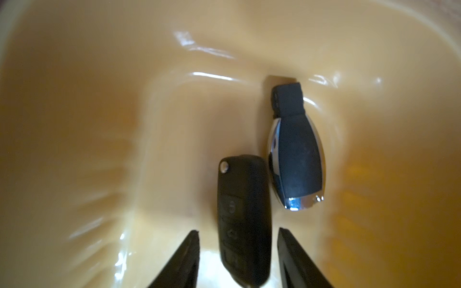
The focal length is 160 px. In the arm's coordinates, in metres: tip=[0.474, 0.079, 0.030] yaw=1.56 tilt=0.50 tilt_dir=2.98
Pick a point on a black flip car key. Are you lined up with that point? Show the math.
Black flip car key: at (243, 211)
Going straight down, the gripper lands at: (236, 237)
Error right in the image ≈ 0.003 m
Error up in the image ≈ 0.018 m
Image right, in the arm's axes = (cos(yaw), sin(yaw)) = (cos(1.56), sin(1.56)) = (0.011, 1.000)
Image up, in the arm's axes = (-sin(yaw), cos(yaw)) = (-1.000, 0.011)
Move = error right × image right + error up × image up = 0.003 × (0.011, 1.000) + 0.018 × (-1.000, 0.011) = (-0.018, 0.003) m
New position = tip + move = (0.474, 0.079) + (-0.018, 0.003) = (0.456, 0.082) m
Length of the move = √((-0.018)² + 0.003²) = 0.018 m
Lined up (within 0.02 m)? 0.018 < 0.02, so yes
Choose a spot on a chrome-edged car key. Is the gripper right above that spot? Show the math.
Chrome-edged car key: at (297, 159)
Going straight down, the gripper lands at: (236, 237)
Error right in the image ≈ 0.038 m
Error up in the image ≈ 0.042 m
Image right, in the arm's axes = (cos(yaw), sin(yaw)) = (cos(1.56), sin(1.56)) = (0.011, 1.000)
Image up, in the arm's axes = (-sin(yaw), cos(yaw)) = (-1.000, 0.011)
Move = error right × image right + error up × image up = 0.038 × (0.011, 1.000) + 0.042 × (-1.000, 0.011) = (-0.042, 0.038) m
New position = tip + move = (0.474, 0.079) + (-0.042, 0.038) = (0.432, 0.117) m
Length of the move = √((-0.042)² + 0.038²) = 0.057 m
Lined up (within 0.02 m)? 0.057 ≥ 0.02, so no
